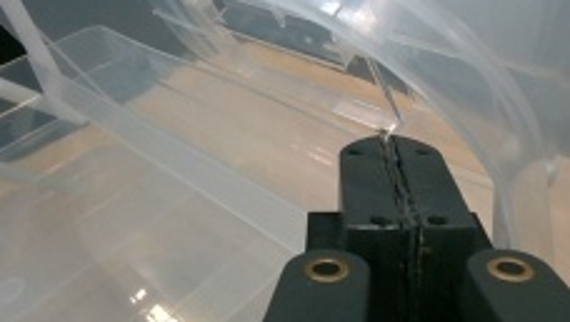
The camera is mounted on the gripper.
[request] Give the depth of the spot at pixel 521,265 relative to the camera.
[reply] Approx. 7.2 centimeters
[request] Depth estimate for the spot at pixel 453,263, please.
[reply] Approx. 8.3 centimeters
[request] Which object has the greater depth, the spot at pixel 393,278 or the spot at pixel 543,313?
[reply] The spot at pixel 393,278
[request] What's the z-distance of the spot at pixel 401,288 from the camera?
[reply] Approx. 8.5 centimeters
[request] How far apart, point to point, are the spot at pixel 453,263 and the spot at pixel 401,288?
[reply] Approx. 0.9 centimeters
